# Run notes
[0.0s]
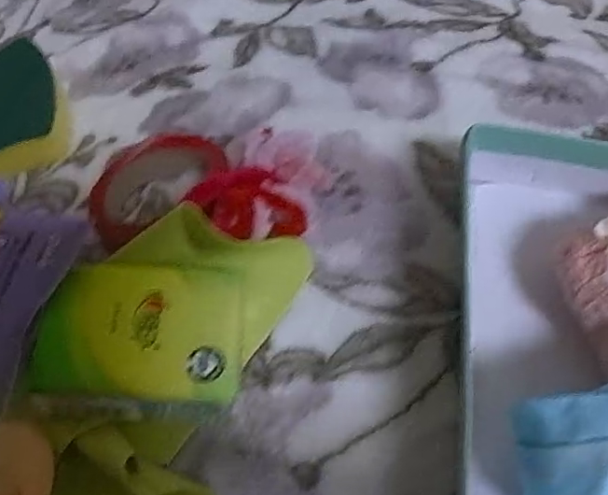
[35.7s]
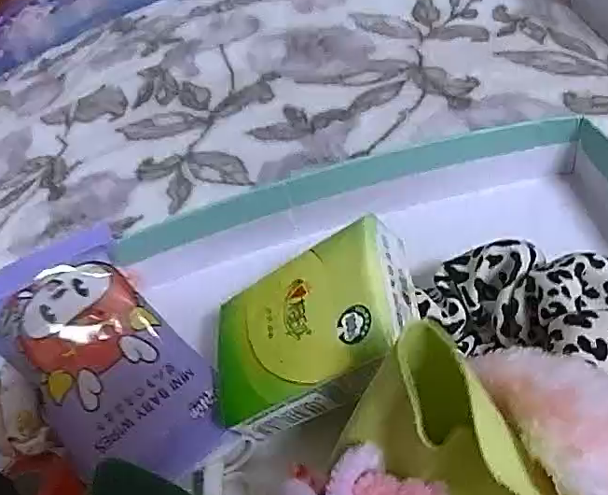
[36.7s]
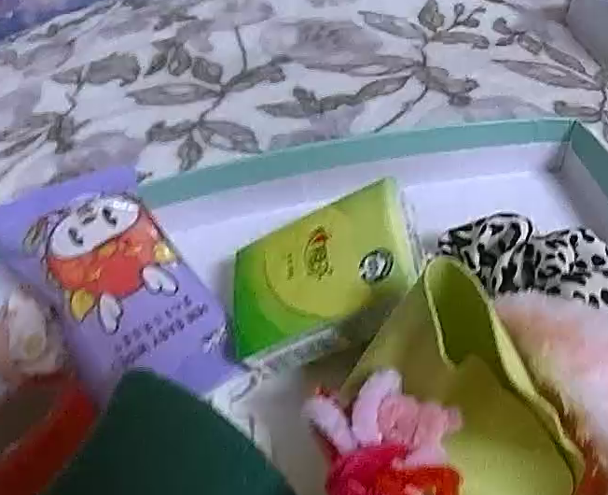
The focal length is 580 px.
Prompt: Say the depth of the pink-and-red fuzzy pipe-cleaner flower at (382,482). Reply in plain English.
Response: The camera's distance to the pink-and-red fuzzy pipe-cleaner flower at (382,482) comes out to 12.3 cm.

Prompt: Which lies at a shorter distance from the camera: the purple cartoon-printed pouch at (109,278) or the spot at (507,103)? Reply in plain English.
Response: Comparing how far the purple cartoon-printed pouch at (109,278) and the spot at (507,103) are from the camera, the nearer is the purple cartoon-printed pouch at (109,278).

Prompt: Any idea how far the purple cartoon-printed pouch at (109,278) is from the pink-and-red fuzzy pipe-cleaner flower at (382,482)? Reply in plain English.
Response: The distance of the purple cartoon-printed pouch at (109,278) from the pink-and-red fuzzy pipe-cleaner flower at (382,482) is about 11.1 cm.

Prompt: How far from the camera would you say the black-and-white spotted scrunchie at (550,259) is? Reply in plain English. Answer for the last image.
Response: Relative to the camera, the black-and-white spotted scrunchie at (550,259) sits at a depth of 16.9 cm.

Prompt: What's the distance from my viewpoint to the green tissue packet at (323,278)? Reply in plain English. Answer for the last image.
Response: The distance from the camera to the green tissue packet at (323,278) is 17.6 cm.

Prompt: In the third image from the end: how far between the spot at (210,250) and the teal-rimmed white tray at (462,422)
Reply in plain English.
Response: The spot at (210,250) and the teal-rimmed white tray at (462,422) sit about 9.5 cm from each other.

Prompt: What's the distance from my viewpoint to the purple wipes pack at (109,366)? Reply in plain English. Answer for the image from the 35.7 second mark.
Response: The purple wipes pack at (109,366) sits 17.1 cm from the camera.

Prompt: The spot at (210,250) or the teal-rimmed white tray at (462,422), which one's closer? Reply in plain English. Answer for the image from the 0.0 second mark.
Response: From the camera's viewpoint, the closer of the teal-rimmed white tray at (462,422) and the spot at (210,250) is the teal-rimmed white tray at (462,422).

